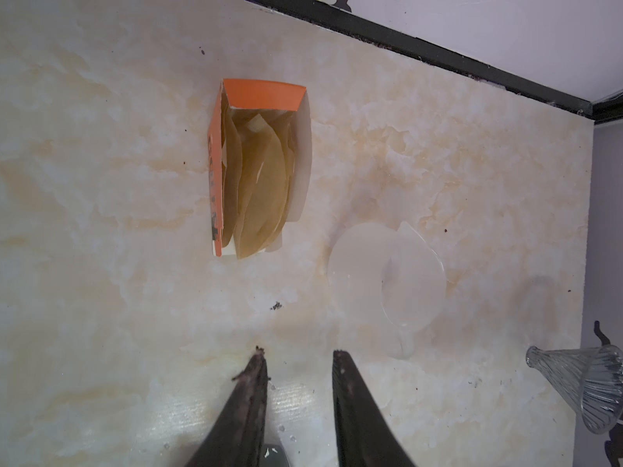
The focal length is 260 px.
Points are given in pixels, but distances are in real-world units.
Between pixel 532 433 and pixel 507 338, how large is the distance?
171 millimetres

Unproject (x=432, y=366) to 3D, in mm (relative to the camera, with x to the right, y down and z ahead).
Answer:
(163, 168, 371)

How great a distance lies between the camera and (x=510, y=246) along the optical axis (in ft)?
1.379

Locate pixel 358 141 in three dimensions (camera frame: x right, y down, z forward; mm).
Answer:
(55, -103, 309)

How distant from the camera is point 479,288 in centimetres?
39.9

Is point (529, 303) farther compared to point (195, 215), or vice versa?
point (529, 303)

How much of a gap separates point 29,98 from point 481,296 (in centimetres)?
55.0

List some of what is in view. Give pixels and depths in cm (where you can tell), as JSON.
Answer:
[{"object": "table", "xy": [41, 202], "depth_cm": 20.0}, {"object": "brown filters", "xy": [263, 190], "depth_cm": 18.0}, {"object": "orange box", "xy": [215, 162]}]

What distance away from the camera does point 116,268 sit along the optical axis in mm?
223

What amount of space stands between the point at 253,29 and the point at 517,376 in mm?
590

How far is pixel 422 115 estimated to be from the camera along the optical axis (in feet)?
1.125

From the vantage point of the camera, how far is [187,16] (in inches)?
9.13

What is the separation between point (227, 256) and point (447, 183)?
30.3 centimetres

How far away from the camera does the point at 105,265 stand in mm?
220

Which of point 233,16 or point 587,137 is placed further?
point 587,137

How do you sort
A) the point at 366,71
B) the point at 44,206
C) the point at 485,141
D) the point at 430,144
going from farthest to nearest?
the point at 485,141
the point at 430,144
the point at 366,71
the point at 44,206

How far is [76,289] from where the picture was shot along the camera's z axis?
0.213 metres

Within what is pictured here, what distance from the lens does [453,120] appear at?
36.4 centimetres
